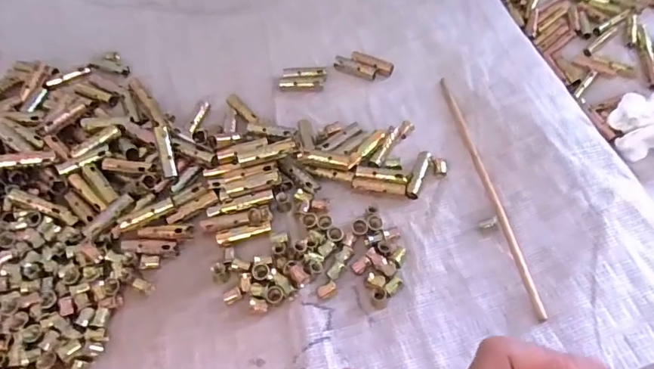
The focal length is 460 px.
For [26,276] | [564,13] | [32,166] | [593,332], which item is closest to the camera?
[593,332]

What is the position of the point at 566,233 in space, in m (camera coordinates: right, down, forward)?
(0.163, 0.033, 0.311)

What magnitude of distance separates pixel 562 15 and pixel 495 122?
17.6 cm

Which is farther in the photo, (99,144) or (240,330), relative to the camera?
(99,144)

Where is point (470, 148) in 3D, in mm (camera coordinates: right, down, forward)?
(116, -29, 370)

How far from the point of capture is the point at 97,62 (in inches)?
17.44

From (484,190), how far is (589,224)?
0.236ft

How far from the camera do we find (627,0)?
0.469 metres

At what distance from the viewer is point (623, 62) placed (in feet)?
1.372

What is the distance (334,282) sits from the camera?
315mm

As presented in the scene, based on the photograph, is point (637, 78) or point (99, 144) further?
point (637, 78)

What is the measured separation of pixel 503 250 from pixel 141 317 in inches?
9.87

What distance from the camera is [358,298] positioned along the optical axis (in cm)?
31.5

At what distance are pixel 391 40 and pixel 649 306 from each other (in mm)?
296

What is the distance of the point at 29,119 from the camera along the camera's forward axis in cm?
38.8

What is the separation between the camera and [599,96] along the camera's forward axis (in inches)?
16.09

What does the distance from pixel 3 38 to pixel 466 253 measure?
1.636 feet

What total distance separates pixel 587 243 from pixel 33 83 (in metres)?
0.478

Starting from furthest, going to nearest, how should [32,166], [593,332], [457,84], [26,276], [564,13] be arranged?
1. [564,13]
2. [457,84]
3. [32,166]
4. [26,276]
5. [593,332]

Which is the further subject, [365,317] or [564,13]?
[564,13]

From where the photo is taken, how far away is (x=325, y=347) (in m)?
0.294

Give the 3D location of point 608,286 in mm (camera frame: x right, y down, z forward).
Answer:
(176, 64, 288)

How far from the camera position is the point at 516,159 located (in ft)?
1.162
